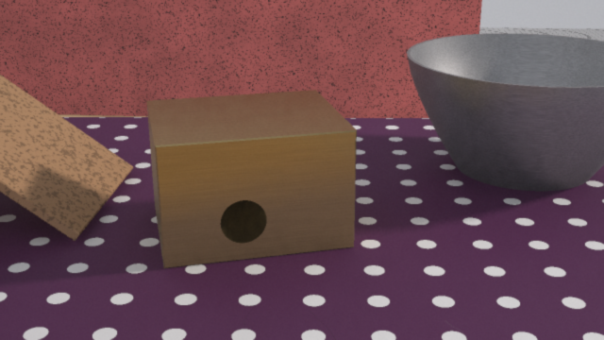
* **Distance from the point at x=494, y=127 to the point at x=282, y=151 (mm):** 102
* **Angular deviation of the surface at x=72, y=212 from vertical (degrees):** 53
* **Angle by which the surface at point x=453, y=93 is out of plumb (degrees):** 18
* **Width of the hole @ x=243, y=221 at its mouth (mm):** 17
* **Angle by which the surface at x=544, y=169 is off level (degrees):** 59
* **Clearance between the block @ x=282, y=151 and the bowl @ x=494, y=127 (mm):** 48
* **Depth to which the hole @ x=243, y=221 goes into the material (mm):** 31
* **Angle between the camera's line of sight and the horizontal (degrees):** 21
